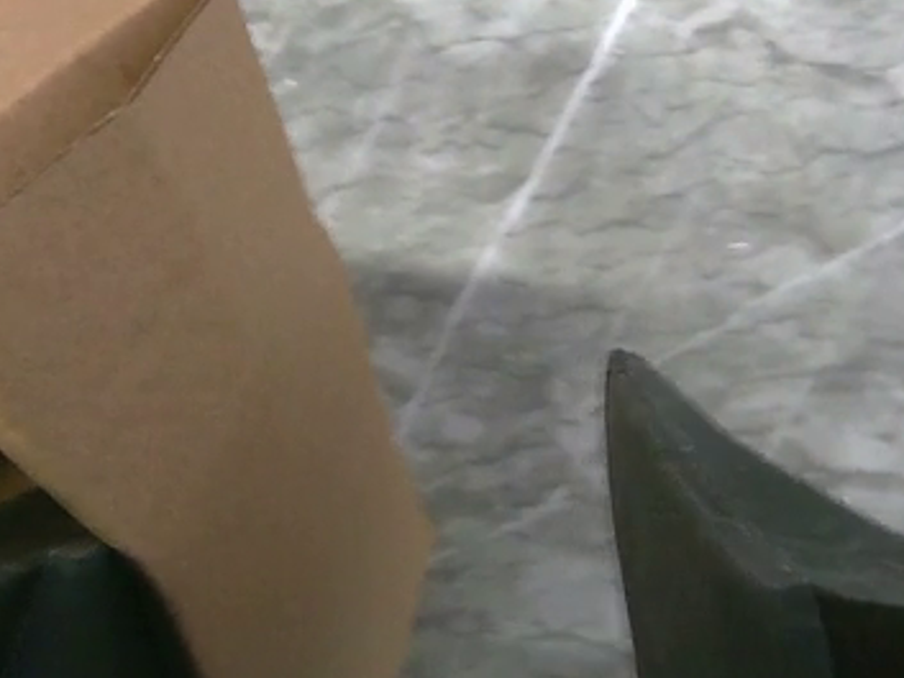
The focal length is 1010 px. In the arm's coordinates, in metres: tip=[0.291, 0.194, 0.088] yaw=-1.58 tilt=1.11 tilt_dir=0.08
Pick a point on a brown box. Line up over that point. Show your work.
Brown box: at (8, 213)
Where the gripper would land: (520, 415)
Offset right in the picture ≈ -0.023 m
Offset up in the picture ≈ 0.008 m
Picture right, in the arm's axes = (cos(yaw), sin(yaw)) = (cos(-1.58), sin(-1.58)) = (-0.009, -1.000)
Picture up, in the arm's axes = (-sin(yaw), cos(yaw)) = (1.000, -0.009)
Move = offset right · picture right + offset up · picture up = -0.023 · (-0.009, -1.000) + 0.008 · (1.000, -0.009) = (0.008, 0.023) m
New position = tip + move = (0.291, 0.194) + (0.008, 0.023) = (0.299, 0.217) m
Length of the move = √(0.008² + 0.023²) = 0.024 m
Lined up before moving (within 0.02 m)? 0.024 ≥ 0.02, so no
